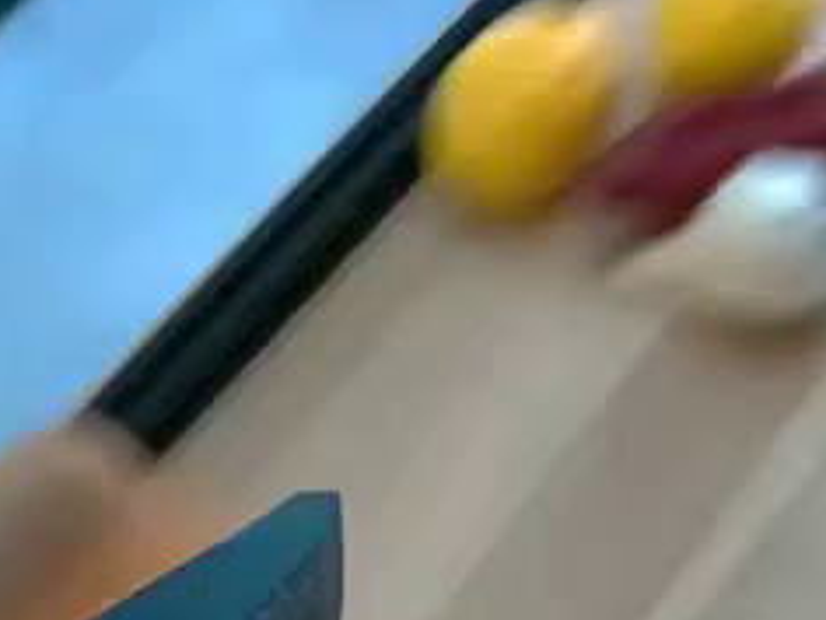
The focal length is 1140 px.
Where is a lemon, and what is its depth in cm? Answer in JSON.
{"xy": [530, 85], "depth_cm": 34.1}
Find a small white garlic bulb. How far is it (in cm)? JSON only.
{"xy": [754, 264], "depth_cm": 31.7}
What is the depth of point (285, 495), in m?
0.336
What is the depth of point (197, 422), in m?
0.351
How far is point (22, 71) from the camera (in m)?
1.572
